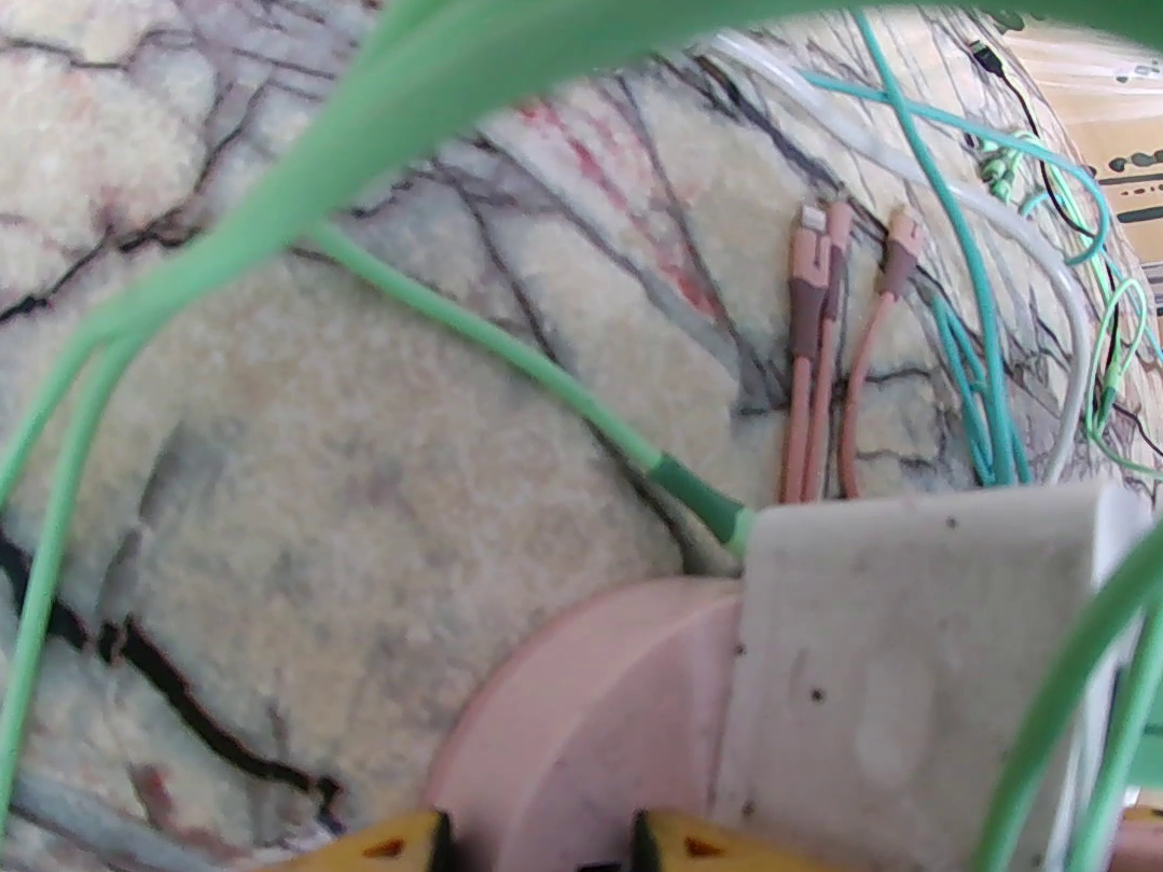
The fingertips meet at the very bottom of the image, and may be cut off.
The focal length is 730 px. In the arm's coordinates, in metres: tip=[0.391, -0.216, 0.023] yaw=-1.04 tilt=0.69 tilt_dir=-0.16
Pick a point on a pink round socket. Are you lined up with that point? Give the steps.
Pink round socket: pixel (586, 709)
Going straight down, the gripper lands at: (511, 817)
Gap right in the picture ≈ 0.007 m
Gap up in the picture ≈ 0.017 m
Picture right, in the arm's axes = (cos(yaw), sin(yaw)) = (cos(-1.04), sin(-1.04)) = (0.506, -0.862)
Picture up, in the arm's axes = (-sin(yaw), cos(yaw)) = (0.862, 0.506)
Move = gap right × picture right + gap up × picture up = 0.007 × (0.506, -0.862) + 0.017 × (0.862, 0.506) = (0.018, 0.003) m
Goal = tip + move = (0.391, -0.216) + (0.018, 0.003) = (0.409, -0.213) m
Distance to move = √(0.018² + 0.003²) = 0.018 m
Lined up (within 0.02 m)? 0.018 < 0.02, so yes
